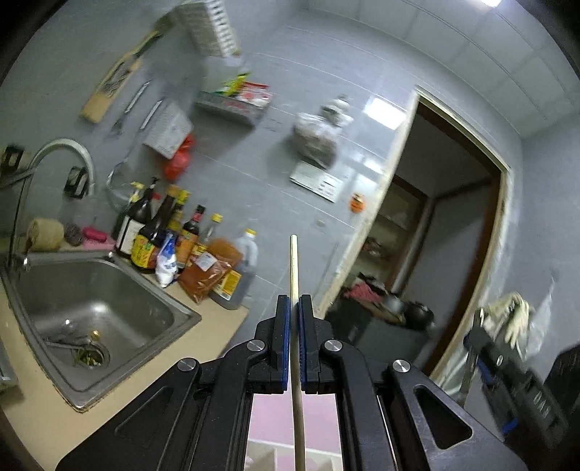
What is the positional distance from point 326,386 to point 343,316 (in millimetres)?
1475

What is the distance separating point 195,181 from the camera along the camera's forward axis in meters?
0.750

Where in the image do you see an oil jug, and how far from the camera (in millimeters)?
(236, 272), 645 millimeters

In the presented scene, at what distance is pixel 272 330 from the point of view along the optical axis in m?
0.093

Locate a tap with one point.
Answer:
(62, 143)

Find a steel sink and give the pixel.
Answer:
(91,308)

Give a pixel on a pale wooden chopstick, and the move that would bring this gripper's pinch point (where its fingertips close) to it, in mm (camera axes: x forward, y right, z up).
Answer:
(294, 268), offset (21, 3, 18)

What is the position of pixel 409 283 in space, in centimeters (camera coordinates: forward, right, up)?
(175.2, 105.0, -34.9)

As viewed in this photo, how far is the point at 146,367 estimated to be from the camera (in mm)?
252

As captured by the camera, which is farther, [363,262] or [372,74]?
[363,262]

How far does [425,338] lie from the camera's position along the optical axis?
3.728 ft

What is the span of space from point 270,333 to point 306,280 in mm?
668

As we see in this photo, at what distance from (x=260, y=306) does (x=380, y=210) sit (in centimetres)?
174.3

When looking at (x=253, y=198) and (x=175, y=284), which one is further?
(x=253, y=198)

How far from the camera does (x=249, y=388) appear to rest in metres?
0.066

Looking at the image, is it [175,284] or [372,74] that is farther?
[372,74]

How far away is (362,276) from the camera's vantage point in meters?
2.000

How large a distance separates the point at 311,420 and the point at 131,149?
2.723 feet

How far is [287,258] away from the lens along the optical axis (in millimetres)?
748

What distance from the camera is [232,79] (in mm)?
667

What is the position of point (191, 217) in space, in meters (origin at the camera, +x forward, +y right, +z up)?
(0.725, -0.350, 0.095)
